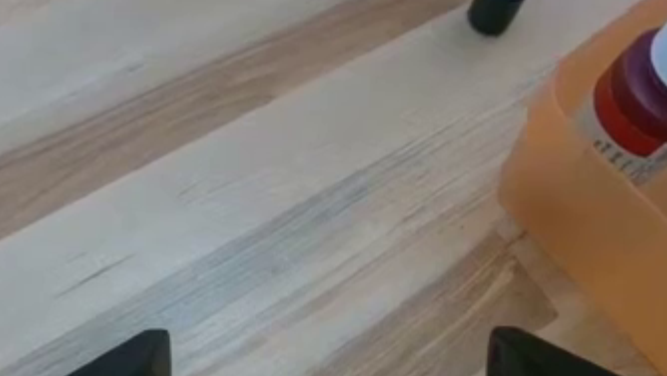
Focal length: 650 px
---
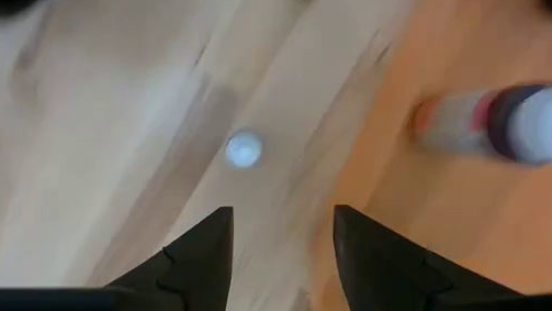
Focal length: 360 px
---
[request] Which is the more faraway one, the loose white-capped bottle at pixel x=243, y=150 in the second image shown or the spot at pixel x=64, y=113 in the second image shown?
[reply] the spot at pixel x=64, y=113 in the second image shown
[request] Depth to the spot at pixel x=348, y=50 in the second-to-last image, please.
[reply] approximately 0.283 m
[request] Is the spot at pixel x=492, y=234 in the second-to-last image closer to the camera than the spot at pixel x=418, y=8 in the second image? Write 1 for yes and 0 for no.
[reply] 0
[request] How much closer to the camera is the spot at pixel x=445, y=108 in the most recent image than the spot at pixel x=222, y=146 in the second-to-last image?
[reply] 0.065 m
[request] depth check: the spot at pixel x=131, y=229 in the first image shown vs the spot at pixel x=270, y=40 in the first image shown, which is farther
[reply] the spot at pixel x=270, y=40 in the first image shown
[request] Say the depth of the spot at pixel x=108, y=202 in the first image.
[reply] approximately 0.239 m
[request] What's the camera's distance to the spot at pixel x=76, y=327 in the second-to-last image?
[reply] approximately 0.219 m
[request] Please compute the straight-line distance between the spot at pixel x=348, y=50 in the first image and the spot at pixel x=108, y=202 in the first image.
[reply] approximately 0.119 m
